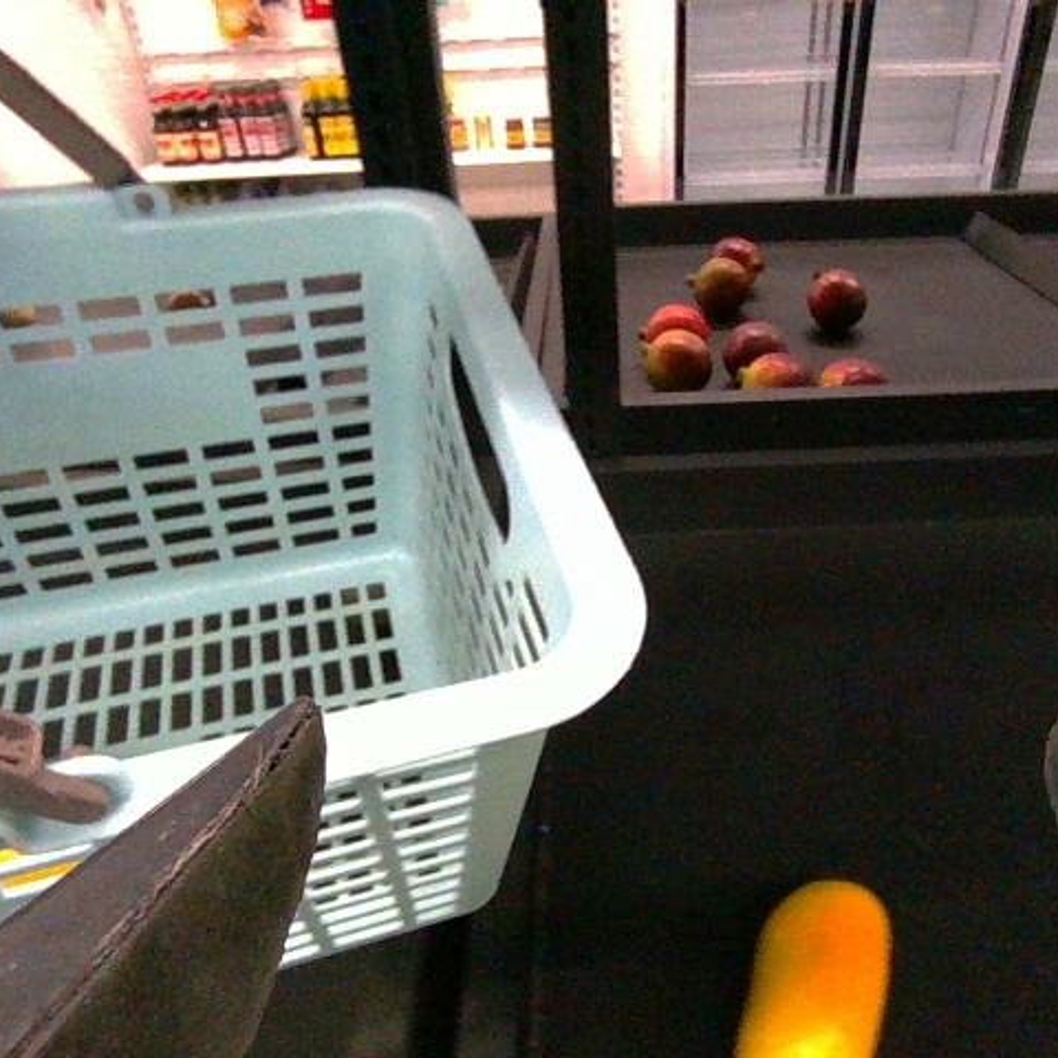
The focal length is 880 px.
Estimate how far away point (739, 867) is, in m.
0.505
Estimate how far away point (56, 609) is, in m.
0.438
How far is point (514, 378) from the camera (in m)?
0.289
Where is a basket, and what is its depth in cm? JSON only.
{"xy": [567, 554], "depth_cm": 22.8}
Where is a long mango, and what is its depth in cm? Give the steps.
Location: (814, 984)
Opposite edges: (754, 961), (890, 988)
Size in the image = √((890 − 754)² + (988 − 961)²) = 139 px
Physical size ≈ 6.5 cm
Distance from the camera = focal length × physical size ÷ size in the image = 880 × 6.5 ÷ 139 = 41.2 cm
